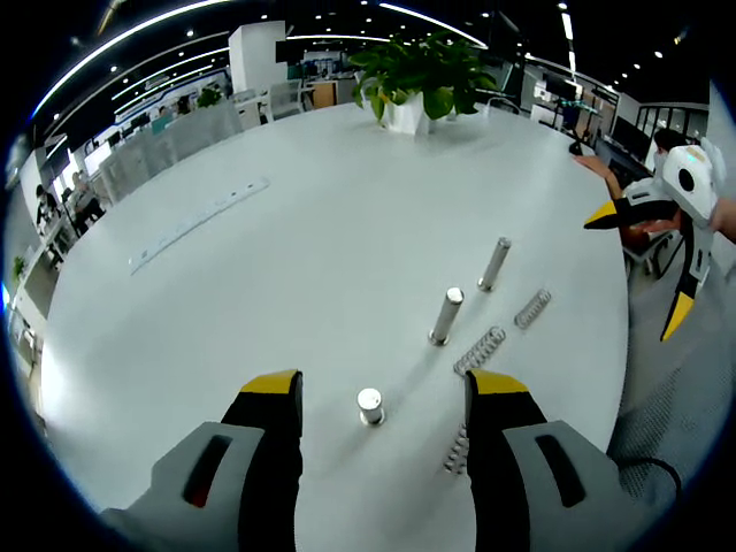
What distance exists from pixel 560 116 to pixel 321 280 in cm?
583.2

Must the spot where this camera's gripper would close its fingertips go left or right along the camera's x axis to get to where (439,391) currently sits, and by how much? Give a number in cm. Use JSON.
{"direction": "right", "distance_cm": 4.2}

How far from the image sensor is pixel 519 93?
3.901 feet

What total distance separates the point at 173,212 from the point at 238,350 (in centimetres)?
38.4

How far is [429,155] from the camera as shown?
1.520 ft

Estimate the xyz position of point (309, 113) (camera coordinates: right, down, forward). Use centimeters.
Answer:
(-29.7, -68.1, 88.0)

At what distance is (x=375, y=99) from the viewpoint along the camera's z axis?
52.9 cm

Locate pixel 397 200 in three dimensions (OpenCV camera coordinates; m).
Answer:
(0.027, -0.096, 0.333)

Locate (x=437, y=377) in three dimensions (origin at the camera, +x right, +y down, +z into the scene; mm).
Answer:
(45, 82, 166)

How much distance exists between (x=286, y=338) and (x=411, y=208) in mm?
226

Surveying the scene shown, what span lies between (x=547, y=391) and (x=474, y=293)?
0.118 meters

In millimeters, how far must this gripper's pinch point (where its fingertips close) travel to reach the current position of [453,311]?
67

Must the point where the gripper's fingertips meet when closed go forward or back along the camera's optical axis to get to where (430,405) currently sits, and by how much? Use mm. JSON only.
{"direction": "forward", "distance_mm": 36}

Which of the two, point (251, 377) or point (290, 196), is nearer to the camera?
point (251, 377)

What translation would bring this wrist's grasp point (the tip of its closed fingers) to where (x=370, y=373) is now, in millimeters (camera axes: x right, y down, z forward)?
(-9, 19, 55)

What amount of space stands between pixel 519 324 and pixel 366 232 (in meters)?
0.193

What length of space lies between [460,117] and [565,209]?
705mm

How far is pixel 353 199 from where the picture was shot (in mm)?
336

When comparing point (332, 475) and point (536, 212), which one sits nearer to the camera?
point (332, 475)

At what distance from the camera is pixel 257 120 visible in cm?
218.5

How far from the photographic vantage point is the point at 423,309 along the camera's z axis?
0.209 meters

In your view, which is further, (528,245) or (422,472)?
(528,245)

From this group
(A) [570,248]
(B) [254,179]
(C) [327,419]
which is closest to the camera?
(C) [327,419]

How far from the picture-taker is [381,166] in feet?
1.376

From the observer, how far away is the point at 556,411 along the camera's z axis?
0.436 ft

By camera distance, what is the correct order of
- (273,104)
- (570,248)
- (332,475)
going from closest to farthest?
(332,475)
(570,248)
(273,104)

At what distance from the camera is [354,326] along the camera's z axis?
198 millimetres
